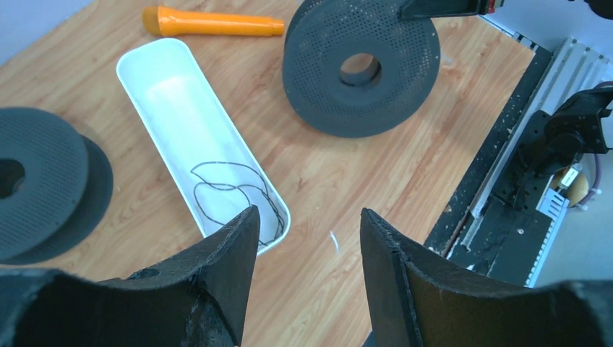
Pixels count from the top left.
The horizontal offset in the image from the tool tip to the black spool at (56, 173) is 319 millimeters to the left.
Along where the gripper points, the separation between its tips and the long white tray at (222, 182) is 206 millimeters.
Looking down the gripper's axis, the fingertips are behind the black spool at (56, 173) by 165 millimeters.
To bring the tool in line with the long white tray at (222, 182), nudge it left.
